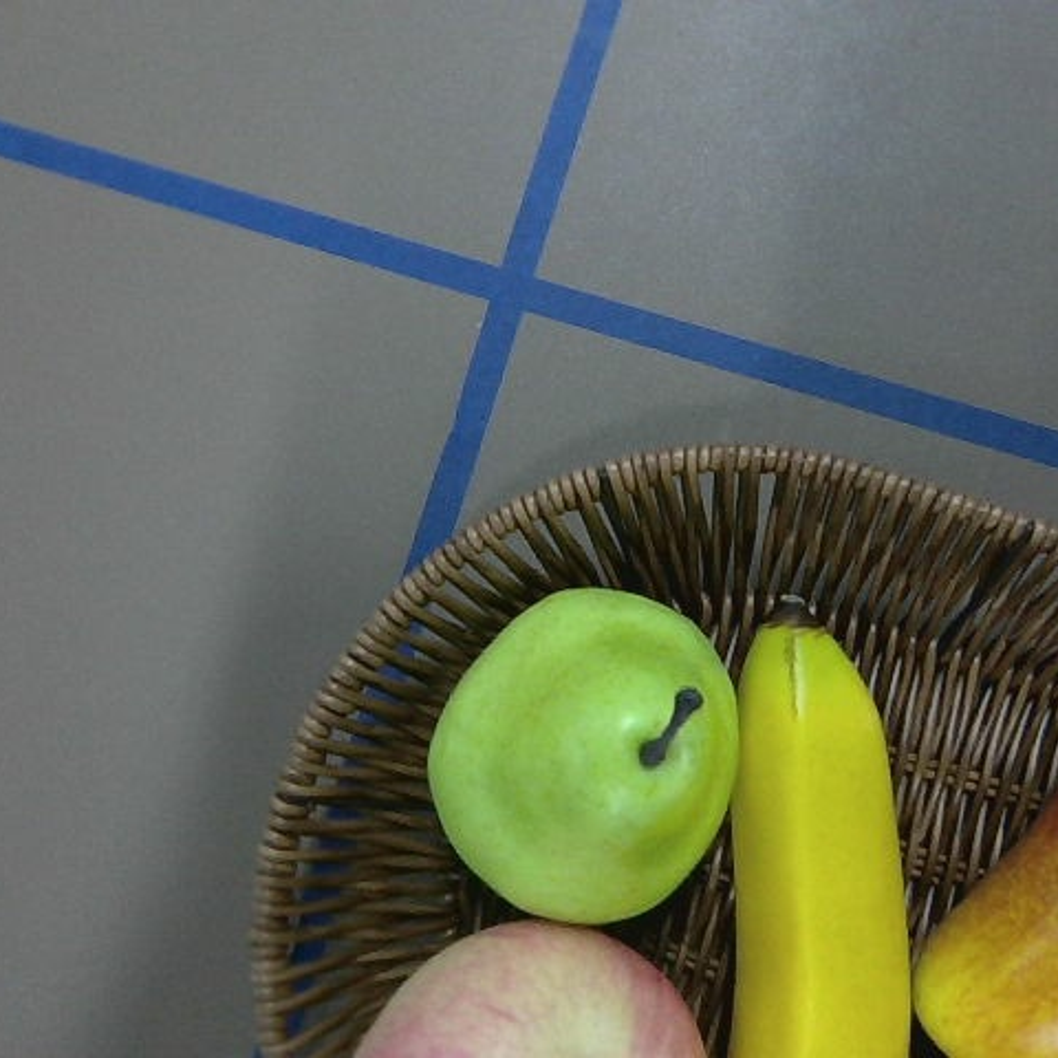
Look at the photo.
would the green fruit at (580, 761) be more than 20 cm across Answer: no
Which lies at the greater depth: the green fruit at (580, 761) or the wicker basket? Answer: Looking at the green fruit at (580, 761) and the wicker basket, the one further back is the wicker basket.
